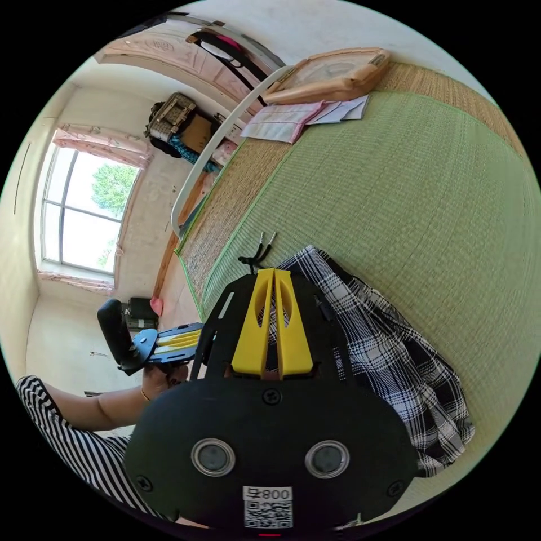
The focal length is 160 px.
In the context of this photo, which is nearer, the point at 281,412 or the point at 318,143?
the point at 281,412

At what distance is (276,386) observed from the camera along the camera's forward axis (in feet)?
0.156

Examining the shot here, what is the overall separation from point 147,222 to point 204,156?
2372 millimetres

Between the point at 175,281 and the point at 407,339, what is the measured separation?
269.5 centimetres

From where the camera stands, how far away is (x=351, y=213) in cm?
19.6

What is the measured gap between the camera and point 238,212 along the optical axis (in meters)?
0.372

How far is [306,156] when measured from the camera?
0.855 ft

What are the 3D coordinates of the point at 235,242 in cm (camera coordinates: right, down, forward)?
(-8.6, -7.2, 34.8)

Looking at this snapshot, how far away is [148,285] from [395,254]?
362.4 cm

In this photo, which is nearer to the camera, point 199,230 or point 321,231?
point 321,231

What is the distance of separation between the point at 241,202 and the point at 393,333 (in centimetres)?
40.1

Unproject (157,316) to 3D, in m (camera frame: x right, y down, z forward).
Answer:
(-2.284, 0.823, 2.546)

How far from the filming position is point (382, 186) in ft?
0.550

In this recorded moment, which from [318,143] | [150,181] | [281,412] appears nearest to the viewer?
[281,412]

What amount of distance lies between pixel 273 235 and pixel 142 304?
344.7cm

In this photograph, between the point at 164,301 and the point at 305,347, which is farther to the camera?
the point at 164,301

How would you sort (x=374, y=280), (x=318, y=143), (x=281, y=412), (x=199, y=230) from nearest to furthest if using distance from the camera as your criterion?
1. (x=281, y=412)
2. (x=374, y=280)
3. (x=318, y=143)
4. (x=199, y=230)

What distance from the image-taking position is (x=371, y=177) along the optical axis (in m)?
0.178

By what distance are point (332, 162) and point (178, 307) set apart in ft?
7.907

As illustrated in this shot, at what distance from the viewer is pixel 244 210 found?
13.97 inches

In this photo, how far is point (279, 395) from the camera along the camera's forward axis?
4.6 centimetres

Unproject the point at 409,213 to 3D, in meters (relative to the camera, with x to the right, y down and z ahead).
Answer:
(0.169, -0.076, 0.144)

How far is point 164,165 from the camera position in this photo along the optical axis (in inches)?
62.70
